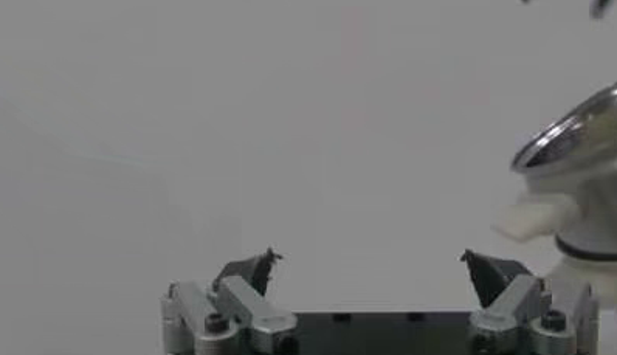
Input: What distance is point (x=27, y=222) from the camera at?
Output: around 59.9 cm
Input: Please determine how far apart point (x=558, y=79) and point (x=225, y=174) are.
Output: around 47.6 cm
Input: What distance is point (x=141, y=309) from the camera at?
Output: around 61.4 cm
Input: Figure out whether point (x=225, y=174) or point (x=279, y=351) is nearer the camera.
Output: point (x=279, y=351)
